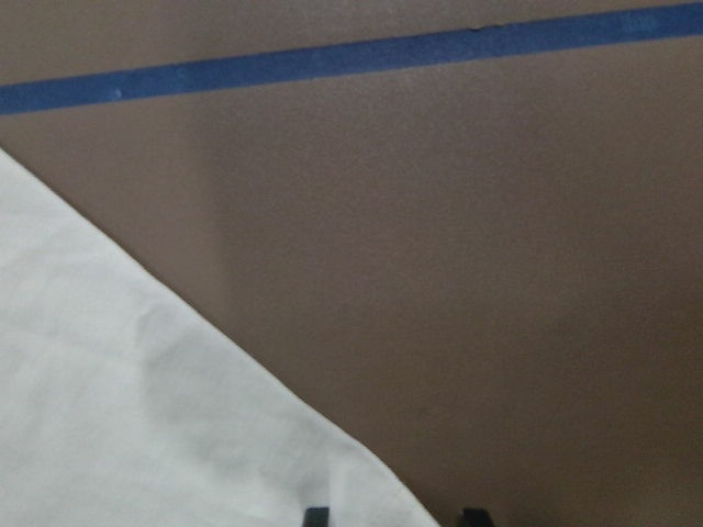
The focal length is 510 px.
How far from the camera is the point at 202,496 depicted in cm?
16.5

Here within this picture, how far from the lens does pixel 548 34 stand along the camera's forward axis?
0.520ft

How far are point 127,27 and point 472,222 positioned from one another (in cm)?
13.0

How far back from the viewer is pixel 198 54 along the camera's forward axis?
0.167m

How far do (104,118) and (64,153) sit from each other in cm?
1.8

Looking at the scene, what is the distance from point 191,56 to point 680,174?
15.9 cm

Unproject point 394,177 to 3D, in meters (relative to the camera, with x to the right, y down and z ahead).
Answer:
(0.013, -0.027, 0.162)

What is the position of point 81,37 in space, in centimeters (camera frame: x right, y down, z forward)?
(-9.1, -7.5, 17.0)

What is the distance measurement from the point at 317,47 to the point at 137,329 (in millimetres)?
109

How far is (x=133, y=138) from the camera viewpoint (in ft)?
0.553

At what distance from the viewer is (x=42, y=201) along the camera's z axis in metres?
0.170

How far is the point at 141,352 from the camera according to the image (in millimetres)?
167

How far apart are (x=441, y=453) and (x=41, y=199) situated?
15.6 cm

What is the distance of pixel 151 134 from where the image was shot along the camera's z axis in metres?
0.168

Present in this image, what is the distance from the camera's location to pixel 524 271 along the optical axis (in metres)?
0.159

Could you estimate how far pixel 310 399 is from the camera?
0.165 metres

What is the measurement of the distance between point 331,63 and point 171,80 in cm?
5.3

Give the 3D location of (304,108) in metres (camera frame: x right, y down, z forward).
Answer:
(-0.016, -0.050, 0.164)
